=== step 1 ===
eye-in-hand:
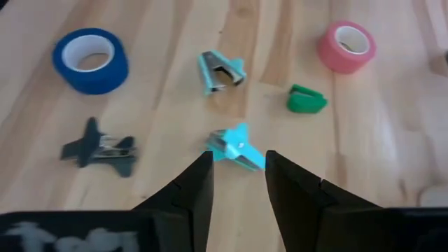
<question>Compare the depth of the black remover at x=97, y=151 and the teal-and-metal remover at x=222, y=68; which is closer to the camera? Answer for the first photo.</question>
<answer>black remover</answer>
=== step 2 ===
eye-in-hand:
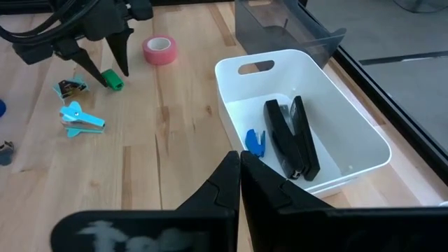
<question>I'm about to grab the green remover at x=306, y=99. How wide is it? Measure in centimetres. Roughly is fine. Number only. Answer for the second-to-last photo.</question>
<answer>3</answer>
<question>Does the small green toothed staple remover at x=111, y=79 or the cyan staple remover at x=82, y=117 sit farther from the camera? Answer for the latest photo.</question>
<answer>small green toothed staple remover</answer>
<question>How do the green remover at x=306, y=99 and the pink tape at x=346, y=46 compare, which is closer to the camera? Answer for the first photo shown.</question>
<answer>green remover</answer>
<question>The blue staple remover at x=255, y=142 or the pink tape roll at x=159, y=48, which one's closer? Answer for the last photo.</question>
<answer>blue staple remover</answer>
